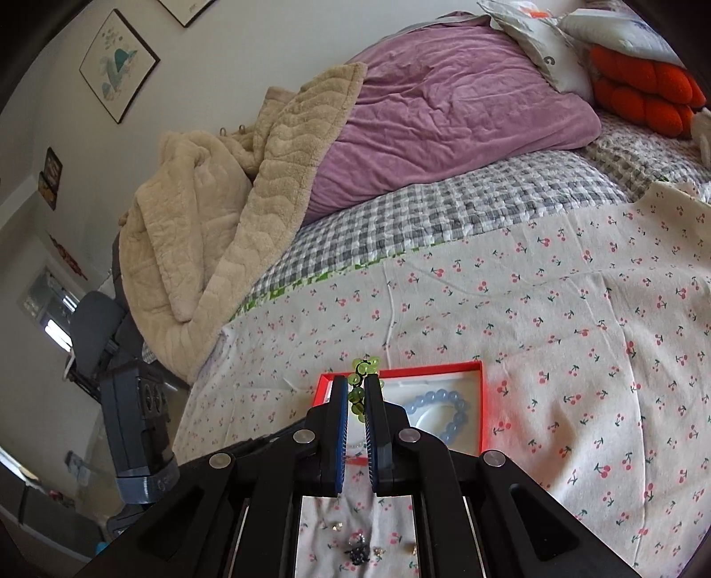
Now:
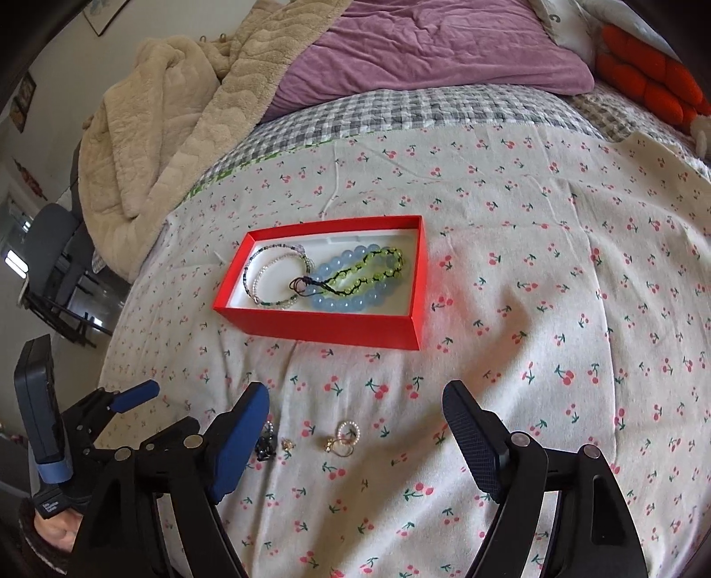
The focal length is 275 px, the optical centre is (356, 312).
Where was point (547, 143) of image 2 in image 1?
[578, 230]
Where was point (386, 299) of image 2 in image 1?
[457, 437]
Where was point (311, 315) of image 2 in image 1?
hidden
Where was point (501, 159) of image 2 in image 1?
[540, 260]
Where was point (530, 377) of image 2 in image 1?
[574, 480]
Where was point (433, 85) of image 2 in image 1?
[459, 172]
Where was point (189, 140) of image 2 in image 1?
[232, 247]
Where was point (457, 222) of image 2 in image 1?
[509, 345]
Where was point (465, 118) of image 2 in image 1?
[500, 217]
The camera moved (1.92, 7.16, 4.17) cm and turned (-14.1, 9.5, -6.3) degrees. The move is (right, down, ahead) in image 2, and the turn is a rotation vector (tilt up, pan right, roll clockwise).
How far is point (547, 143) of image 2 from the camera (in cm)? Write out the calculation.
In image 1: (578, 230)
Lens distortion: too large to triangulate
Estimated depth ≈ 23.8 cm
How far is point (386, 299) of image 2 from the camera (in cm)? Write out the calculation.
In image 1: (457, 437)
Lens distortion: too large to triangulate
Estimated depth ≈ 19.8 cm
